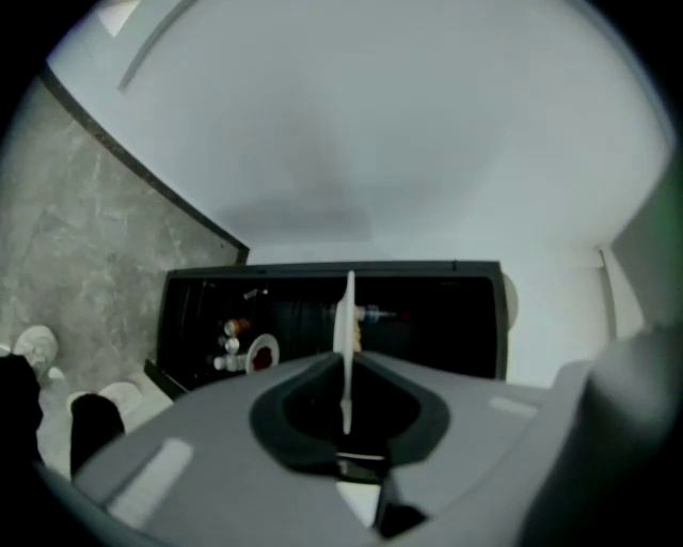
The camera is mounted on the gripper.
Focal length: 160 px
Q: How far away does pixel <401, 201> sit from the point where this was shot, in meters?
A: 0.493 meters
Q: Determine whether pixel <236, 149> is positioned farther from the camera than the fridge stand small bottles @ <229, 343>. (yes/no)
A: No
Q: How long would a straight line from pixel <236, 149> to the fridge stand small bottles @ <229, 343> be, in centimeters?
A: 61.8 centimeters
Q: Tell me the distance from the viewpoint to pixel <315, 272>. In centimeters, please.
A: 31.3 centimeters
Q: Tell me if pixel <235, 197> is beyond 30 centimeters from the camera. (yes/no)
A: Yes
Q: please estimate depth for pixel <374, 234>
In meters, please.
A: 0.686 meters
